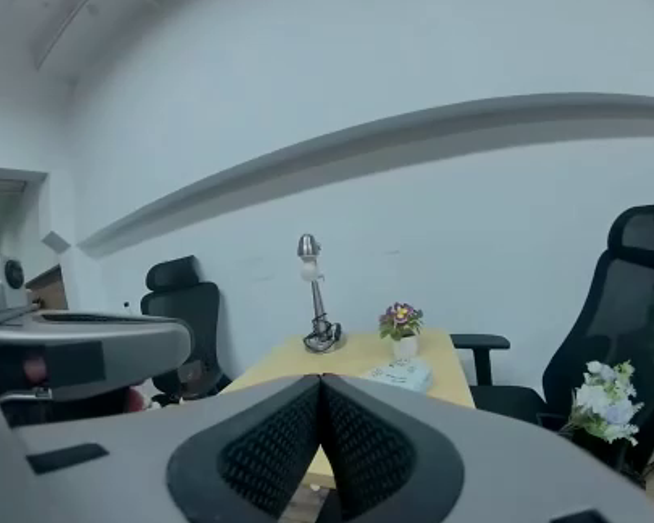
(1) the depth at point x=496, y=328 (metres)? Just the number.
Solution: 0.910
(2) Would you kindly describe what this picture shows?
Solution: A robot gripper faces a light wooden table with a lamp, a small potted plant and a pale box-like object on it, with black office chairs on either side and a white wall behind.
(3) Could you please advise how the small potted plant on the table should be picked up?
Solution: Grip it gently by its pot, keeping it upright and avoiding the flowers and leaves.
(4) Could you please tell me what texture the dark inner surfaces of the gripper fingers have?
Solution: A perforated, mesh-like texture
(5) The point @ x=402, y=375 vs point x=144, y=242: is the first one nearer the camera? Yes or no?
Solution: Yes.
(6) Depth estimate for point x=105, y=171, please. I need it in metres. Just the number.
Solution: 1.200
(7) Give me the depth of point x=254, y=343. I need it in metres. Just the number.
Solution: 1.215
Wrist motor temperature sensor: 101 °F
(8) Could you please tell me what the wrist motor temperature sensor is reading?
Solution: 101 °F
